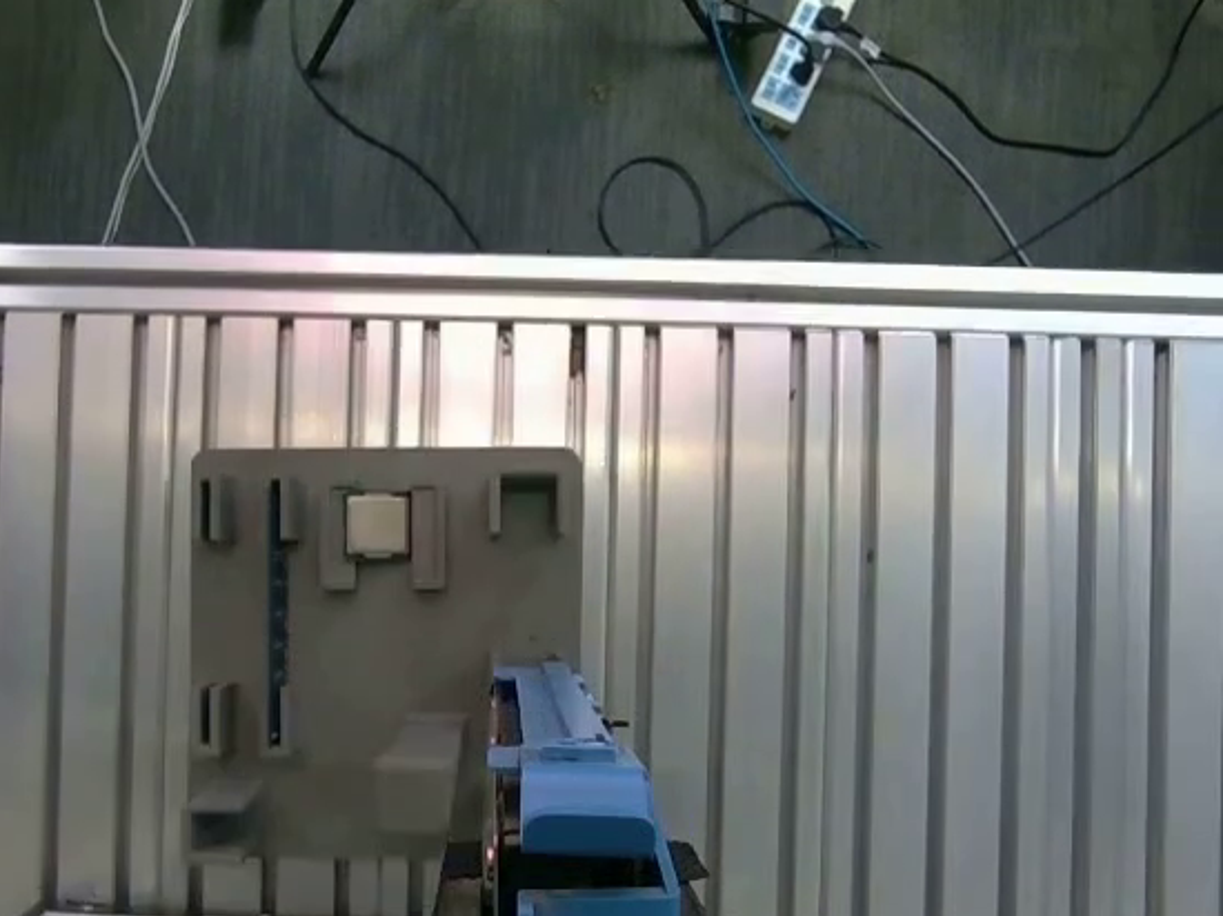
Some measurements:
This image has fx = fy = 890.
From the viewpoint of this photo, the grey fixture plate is 47 cm away.
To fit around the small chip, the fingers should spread 3 cm.
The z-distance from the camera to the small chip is 46 cm.
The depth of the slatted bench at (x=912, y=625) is 48 cm.
